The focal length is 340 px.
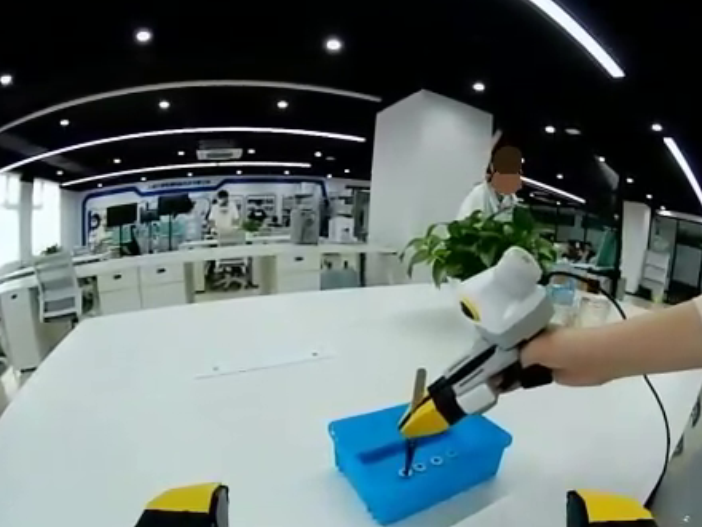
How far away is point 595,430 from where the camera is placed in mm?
342

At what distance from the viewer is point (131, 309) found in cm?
224.5

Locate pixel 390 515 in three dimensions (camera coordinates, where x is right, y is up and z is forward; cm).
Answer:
(2.7, -21.6, 23.0)

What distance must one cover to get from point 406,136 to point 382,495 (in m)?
3.522

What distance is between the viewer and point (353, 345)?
2.274ft

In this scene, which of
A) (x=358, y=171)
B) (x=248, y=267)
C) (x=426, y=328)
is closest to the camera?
(x=426, y=328)

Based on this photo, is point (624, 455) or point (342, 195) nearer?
point (624, 455)

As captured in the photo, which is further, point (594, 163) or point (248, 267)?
point (248, 267)

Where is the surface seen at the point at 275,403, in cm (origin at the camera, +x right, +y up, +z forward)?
(-11.7, -20.0, 45.6)

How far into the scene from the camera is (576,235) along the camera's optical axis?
4.490 metres

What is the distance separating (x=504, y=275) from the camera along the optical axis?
0.836ft

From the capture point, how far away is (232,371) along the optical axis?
557 millimetres

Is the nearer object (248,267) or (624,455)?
(624,455)

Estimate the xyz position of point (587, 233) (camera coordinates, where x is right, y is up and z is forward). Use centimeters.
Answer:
(364.8, 63.4, 432.1)

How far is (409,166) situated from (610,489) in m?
3.317

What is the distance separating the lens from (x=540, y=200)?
4817mm

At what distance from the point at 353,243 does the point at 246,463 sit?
133.00 inches

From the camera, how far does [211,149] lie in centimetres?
546.8

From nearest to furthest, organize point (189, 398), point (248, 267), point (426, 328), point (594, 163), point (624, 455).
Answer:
1. point (624, 455)
2. point (189, 398)
3. point (426, 328)
4. point (594, 163)
5. point (248, 267)

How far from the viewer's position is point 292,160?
5.772 m

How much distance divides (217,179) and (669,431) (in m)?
6.470

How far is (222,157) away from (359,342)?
5.866 metres

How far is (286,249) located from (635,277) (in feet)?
18.290
